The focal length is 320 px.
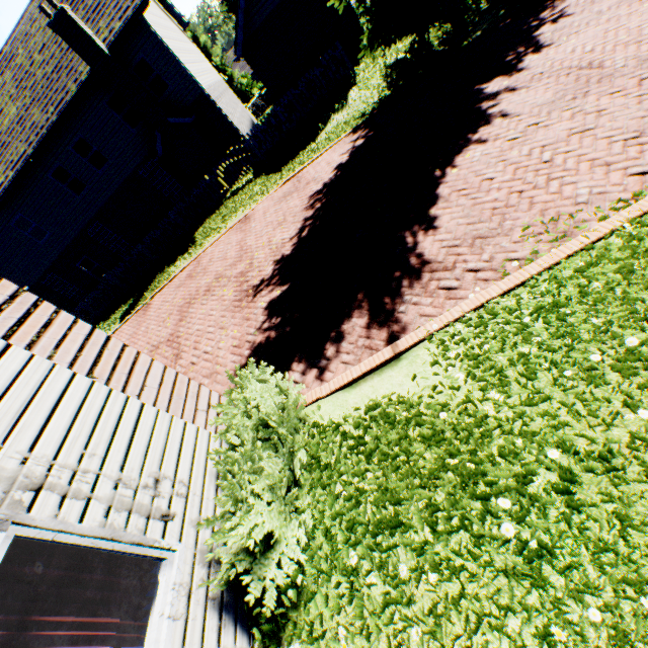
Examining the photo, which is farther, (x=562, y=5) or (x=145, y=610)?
(x=562, y=5)

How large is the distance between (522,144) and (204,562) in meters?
7.49

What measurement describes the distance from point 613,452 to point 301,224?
25.9 feet

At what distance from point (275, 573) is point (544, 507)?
2160 millimetres

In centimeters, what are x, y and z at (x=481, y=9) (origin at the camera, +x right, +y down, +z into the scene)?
(607, -1211, 1248)

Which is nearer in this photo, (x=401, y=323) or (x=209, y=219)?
(x=401, y=323)

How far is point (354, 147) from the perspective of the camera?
33.8 ft

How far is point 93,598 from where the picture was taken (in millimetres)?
2471

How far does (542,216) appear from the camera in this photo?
4395 millimetres

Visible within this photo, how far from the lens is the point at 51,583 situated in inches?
92.9

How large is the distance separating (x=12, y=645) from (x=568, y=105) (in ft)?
30.6

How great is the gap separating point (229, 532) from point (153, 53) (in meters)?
19.6

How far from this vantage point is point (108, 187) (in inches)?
700

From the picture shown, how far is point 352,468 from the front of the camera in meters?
3.23

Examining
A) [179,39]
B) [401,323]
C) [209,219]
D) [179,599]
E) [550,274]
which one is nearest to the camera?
[179,599]

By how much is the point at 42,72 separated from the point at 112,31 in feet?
16.7

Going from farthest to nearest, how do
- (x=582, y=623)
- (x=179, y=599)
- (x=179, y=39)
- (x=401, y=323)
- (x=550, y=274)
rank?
(x=179, y=39), (x=401, y=323), (x=550, y=274), (x=179, y=599), (x=582, y=623)

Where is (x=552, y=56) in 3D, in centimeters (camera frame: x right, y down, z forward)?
(503, -590, 714)

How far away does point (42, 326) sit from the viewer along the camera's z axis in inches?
136

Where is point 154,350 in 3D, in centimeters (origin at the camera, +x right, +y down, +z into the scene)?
(-510, 81, 973)

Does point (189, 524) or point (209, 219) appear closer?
point (189, 524)

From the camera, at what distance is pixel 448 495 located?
251 cm

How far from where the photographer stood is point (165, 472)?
3061 mm
